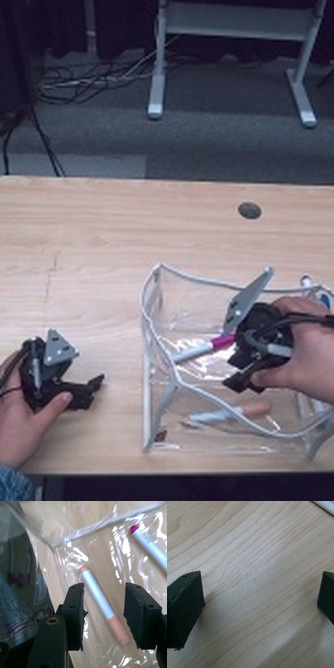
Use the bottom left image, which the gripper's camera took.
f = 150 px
depth reading for the peach-capped marker at pixel <102, 604>: 231 millimeters
farthest of pixel <122, 625> and pixel <4, 599>: Pixel <4, 599>
pixel <127, 579> range from camera: 237 millimeters
